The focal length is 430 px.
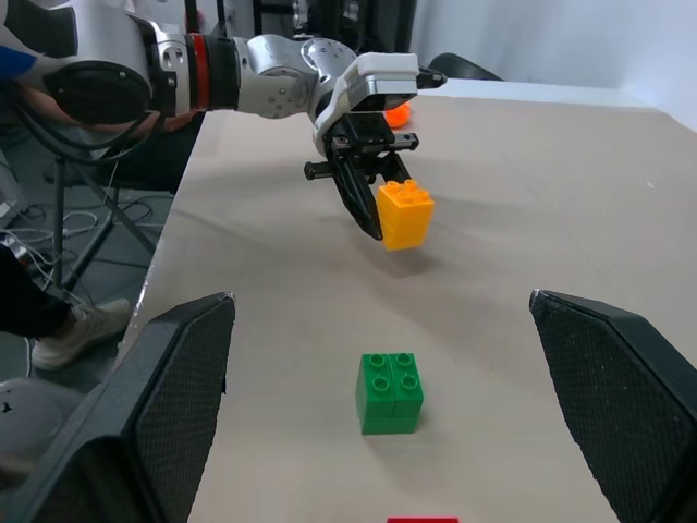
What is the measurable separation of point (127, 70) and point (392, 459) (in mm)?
289

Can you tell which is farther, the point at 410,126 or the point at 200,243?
the point at 410,126

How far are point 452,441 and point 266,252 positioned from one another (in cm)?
20.7

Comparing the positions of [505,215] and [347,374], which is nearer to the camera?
[347,374]

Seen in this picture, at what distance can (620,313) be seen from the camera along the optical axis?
0.254ft

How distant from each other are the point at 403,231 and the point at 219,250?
0.157m

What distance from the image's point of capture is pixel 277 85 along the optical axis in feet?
1.151

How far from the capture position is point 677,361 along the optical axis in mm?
66

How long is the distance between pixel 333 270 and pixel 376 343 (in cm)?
8.0

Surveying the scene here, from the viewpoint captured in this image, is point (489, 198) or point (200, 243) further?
point (489, 198)

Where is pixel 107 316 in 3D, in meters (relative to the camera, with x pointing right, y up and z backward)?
(-0.651, -0.150, -1.179)

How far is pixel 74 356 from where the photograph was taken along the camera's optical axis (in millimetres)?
1119

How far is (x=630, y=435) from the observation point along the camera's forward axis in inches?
2.68

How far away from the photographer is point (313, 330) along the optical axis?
30.1cm

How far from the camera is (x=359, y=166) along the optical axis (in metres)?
0.354

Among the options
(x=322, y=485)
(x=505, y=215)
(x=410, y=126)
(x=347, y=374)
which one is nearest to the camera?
(x=322, y=485)

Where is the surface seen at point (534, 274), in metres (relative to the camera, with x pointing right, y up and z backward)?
(0.164, -0.010, -0.369)

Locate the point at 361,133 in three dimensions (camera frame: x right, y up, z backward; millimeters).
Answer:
(14, 99, -331)

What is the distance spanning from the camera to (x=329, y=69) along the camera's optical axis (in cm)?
35.9

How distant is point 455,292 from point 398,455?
147mm

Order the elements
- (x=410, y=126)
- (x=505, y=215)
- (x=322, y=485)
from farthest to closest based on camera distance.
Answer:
(x=410, y=126)
(x=505, y=215)
(x=322, y=485)

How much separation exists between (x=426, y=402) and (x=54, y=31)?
321mm

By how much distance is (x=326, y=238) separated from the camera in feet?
1.264
